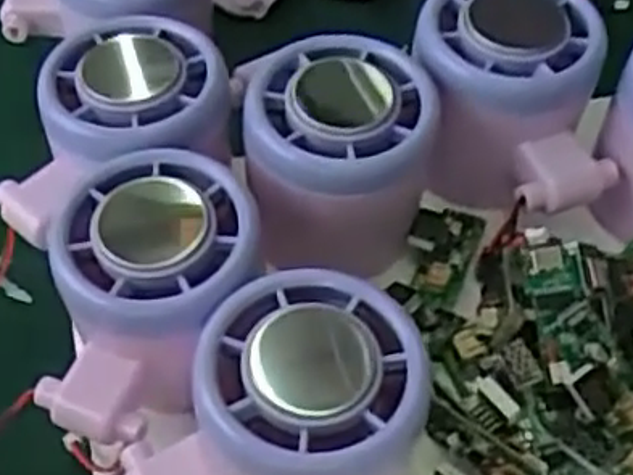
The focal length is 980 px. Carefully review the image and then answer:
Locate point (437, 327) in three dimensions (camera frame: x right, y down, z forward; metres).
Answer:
(0.035, 0.027, 0.290)

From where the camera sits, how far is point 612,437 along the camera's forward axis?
0.27 metres

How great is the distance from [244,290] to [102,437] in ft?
0.18

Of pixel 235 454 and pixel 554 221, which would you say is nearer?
pixel 235 454

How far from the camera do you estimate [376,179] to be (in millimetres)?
268

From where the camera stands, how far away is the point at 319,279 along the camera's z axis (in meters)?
0.24

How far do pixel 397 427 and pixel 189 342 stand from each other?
0.185 feet

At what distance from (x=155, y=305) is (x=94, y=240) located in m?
0.03

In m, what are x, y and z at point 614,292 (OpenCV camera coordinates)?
(0.082, 0.016, 0.282)

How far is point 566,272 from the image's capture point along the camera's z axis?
0.910ft

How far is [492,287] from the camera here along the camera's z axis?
297 mm

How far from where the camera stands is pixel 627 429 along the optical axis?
0.27 metres

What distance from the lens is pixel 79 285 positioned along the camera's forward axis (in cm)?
24.2

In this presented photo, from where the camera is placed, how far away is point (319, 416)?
22.0cm

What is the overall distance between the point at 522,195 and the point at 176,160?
0.342ft

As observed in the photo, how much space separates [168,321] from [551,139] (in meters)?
0.14

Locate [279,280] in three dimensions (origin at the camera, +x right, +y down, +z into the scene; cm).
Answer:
(-0.9, 1.1, 24.0)

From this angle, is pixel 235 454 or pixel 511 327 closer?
pixel 235 454

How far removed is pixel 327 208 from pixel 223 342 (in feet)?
0.20

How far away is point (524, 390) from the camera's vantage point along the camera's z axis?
0.906ft
